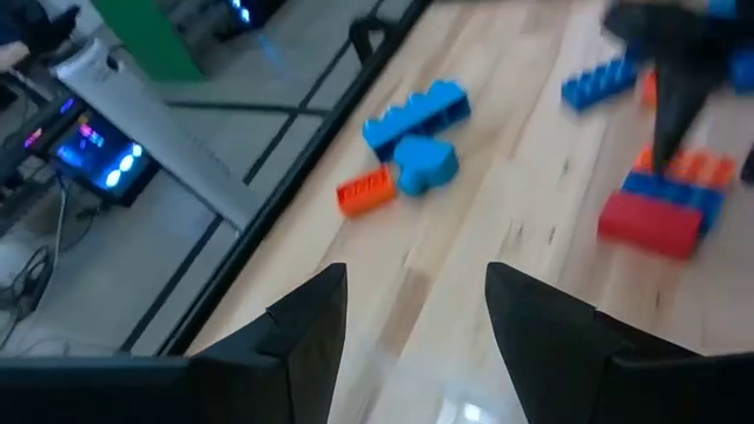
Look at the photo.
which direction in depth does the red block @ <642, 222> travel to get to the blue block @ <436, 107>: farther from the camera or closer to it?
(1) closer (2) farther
2
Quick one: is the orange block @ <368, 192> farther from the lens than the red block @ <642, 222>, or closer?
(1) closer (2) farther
2
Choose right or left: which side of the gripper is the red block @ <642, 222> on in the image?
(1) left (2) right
2
